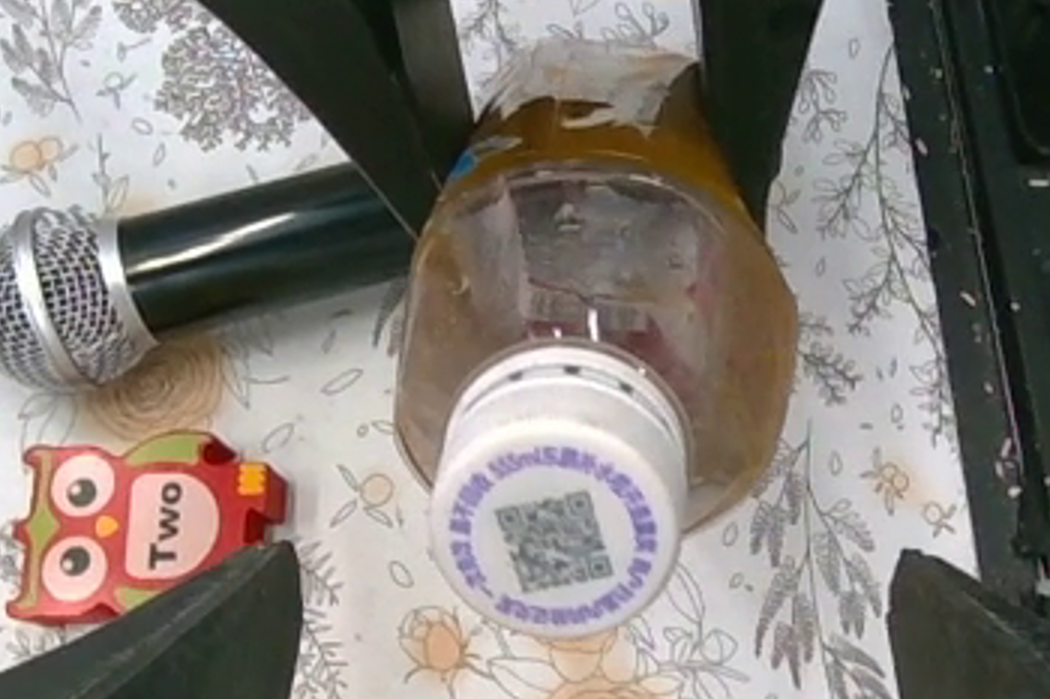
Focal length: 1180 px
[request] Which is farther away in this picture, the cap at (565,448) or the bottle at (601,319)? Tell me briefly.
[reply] I'd go with the bottle.
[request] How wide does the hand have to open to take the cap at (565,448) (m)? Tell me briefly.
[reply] Something like 0.028 metres.
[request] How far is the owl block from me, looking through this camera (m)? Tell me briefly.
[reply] About 0.317 metres.
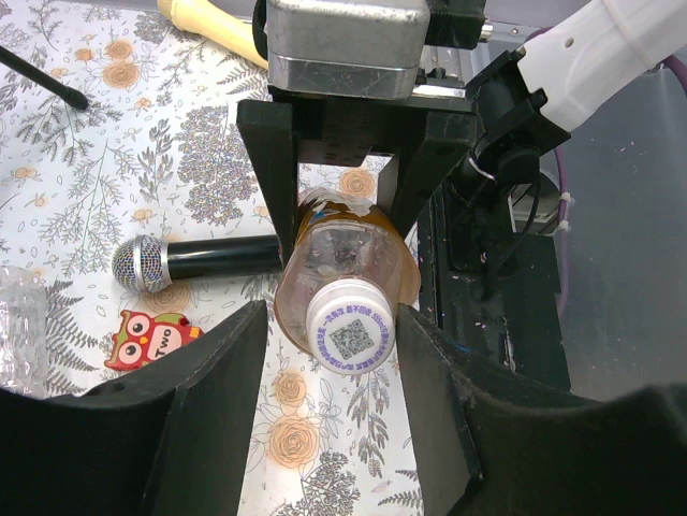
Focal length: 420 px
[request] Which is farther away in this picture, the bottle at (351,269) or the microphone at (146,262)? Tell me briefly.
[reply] I'd go with the microphone.
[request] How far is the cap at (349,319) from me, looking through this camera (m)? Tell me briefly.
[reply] About 0.138 metres.
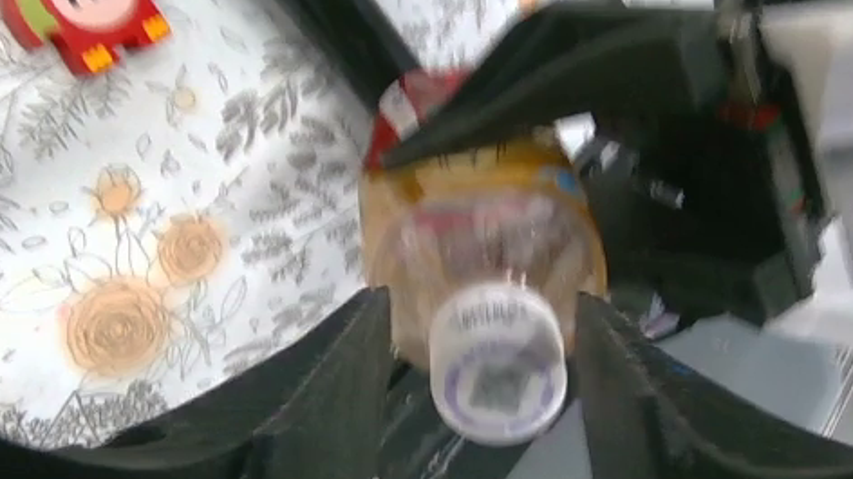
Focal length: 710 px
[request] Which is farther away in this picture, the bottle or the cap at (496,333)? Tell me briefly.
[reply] I'd go with the bottle.
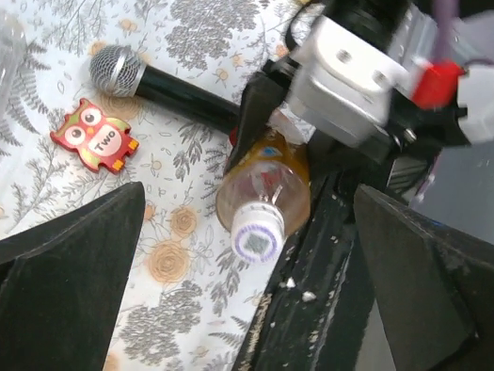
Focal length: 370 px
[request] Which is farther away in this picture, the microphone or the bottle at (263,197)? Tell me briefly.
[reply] I'd go with the microphone.
